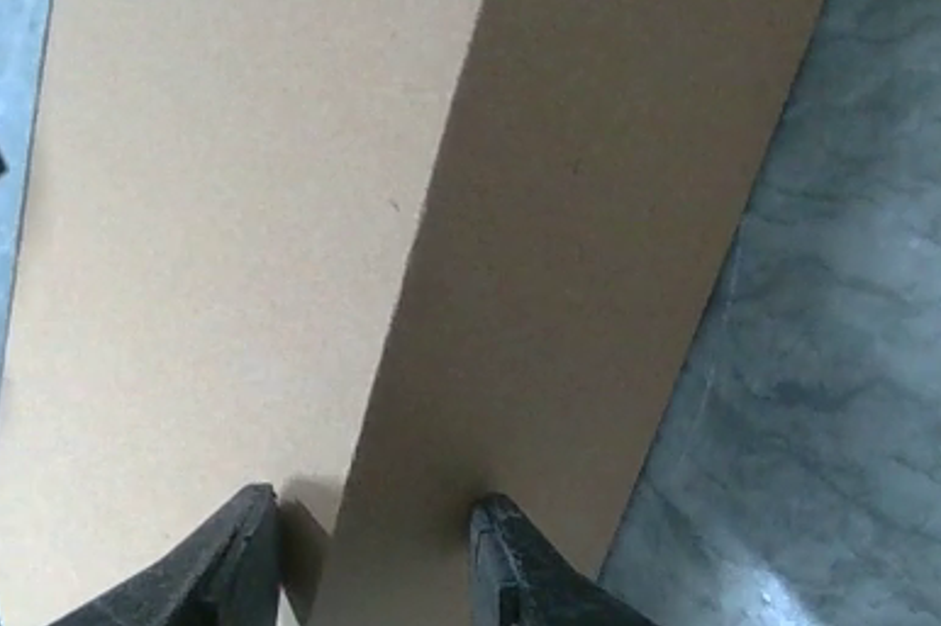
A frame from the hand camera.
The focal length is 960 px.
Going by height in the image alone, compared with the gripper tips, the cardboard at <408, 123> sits higher.
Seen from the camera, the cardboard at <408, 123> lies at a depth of 4.9in.
